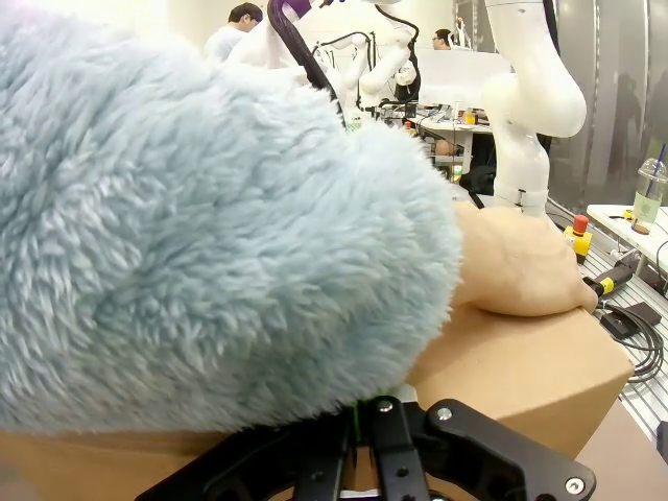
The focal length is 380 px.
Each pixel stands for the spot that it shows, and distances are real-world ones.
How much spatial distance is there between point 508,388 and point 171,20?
4550 millimetres

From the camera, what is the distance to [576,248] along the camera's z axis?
765 mm

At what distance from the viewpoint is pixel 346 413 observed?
10.2cm

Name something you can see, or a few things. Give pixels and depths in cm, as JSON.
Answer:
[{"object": "fluffy blue sleeve", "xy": [210, 231], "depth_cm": 7.7}]

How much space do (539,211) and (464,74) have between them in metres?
1.731

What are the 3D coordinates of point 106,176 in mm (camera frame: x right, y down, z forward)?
(-45, -16, 66)

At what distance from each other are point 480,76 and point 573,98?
68.66 inches

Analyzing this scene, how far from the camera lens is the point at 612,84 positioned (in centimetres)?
228.0

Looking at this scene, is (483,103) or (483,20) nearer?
(483,103)

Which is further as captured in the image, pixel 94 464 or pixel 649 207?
pixel 649 207

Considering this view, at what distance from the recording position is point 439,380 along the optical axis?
163mm

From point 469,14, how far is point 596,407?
4.554 metres

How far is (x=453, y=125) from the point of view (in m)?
2.160

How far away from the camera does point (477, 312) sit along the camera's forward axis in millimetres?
208

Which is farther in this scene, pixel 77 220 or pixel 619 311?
pixel 619 311

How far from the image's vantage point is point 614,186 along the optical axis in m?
2.655

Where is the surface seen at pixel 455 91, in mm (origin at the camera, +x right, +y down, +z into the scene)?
(768, -1015, 2109)

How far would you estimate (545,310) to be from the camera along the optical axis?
0.630 ft
